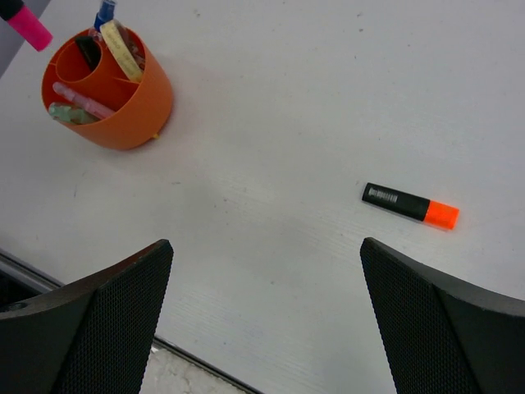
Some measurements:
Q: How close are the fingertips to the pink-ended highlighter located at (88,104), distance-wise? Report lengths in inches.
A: 13.5 inches
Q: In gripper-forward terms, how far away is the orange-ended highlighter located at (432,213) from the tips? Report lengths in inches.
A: 5.5 inches
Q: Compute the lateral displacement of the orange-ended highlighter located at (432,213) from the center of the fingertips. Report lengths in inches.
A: right by 7.3 inches
